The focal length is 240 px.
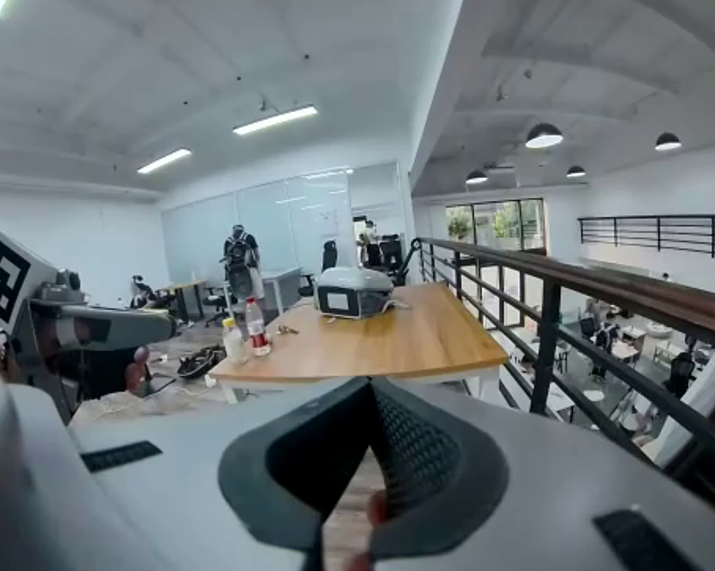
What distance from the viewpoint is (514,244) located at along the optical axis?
5872 mm

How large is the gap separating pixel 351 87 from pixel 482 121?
283.8 cm

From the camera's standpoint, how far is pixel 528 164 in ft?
14.95

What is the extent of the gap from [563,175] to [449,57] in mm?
6040

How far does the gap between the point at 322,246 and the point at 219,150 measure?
2.98 metres

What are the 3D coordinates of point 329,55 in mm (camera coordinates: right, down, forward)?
(-425, -3026, 2335)

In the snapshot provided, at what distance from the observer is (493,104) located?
3.21 metres

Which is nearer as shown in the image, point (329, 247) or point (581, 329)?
point (329, 247)

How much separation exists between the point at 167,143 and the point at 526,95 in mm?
6873

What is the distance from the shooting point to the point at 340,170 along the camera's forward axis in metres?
3.77

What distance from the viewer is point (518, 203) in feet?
18.31

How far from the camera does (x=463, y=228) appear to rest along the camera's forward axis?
603.6 centimetres

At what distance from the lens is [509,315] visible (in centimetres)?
561.2

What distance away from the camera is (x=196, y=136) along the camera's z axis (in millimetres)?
3582

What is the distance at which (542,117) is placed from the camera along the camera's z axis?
3335 millimetres

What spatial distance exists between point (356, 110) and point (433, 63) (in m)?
2.76

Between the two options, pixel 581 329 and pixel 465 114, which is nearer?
pixel 465 114

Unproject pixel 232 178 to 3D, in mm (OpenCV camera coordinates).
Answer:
(-2485, -2040, 4122)

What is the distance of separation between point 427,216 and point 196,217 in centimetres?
563.4

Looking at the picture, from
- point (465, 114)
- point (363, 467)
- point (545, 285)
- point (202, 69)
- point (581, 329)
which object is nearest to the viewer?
point (545, 285)

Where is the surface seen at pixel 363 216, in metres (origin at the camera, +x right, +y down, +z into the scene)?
(0.111, -1.514, 5.054)

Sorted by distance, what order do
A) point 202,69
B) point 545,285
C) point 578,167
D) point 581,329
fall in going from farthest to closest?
1. point 581,329
2. point 578,167
3. point 202,69
4. point 545,285

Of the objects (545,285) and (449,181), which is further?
(449,181)
